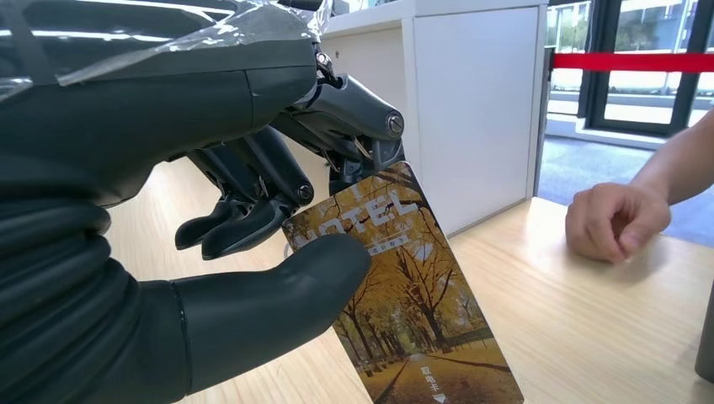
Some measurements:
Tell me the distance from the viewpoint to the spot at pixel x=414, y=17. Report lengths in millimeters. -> Roughly 303mm from the viewpoint.
